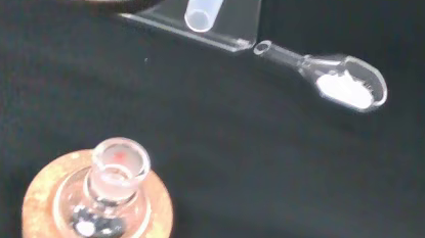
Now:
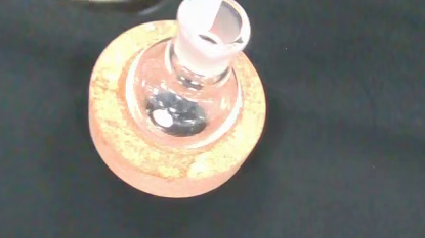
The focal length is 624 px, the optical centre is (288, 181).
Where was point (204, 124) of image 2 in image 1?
[120, 232]
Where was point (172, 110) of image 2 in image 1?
[91, 224]
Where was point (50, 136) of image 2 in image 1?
out of view
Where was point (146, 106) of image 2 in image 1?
[71, 220]
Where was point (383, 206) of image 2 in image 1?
out of view
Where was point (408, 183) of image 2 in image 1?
out of view
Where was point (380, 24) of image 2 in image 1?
[276, 140]
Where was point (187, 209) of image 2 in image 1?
out of view
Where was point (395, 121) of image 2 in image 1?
[289, 221]
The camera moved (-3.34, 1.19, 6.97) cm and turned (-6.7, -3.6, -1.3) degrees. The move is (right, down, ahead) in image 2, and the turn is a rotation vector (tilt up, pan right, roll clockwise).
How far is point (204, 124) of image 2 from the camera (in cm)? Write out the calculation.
Match in image 1: (120, 232)
Lens distortion: small
Without the rotation = (120, 232) rotated by (6.7, 3.6, 1.3) degrees = (162, 155)
Disparity in x = 162 - 204 = -42 px
Pixels from centre = 162 - 288 = -126 px
Depth = (focal length * move right - pixels from centre * move ahead) / disparity = (624 * (-3.34) - (-126) * 6.97) / (-42) = (-2084.16 - (-878.22)) / (-42) = -1205.94 / (-42) = 28.7 cm
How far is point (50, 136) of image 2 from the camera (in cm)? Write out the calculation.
Match in image 1: out of view, so can't triangulate
Depth ~ 28.8 cm
